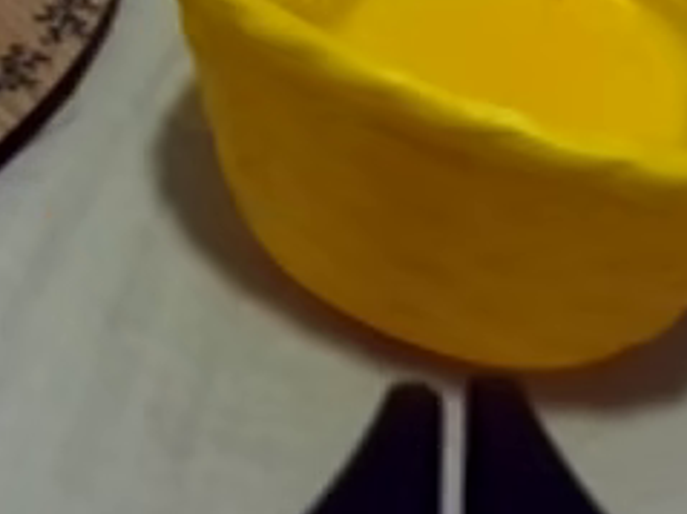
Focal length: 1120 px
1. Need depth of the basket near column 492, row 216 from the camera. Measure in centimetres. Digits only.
24.4
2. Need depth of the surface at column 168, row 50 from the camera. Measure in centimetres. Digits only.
37.5
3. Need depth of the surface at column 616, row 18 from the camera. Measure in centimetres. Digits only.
41.1
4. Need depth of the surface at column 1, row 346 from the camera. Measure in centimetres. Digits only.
29.6
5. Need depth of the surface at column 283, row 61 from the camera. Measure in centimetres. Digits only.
23.6
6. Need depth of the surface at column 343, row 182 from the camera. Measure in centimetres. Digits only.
25.8
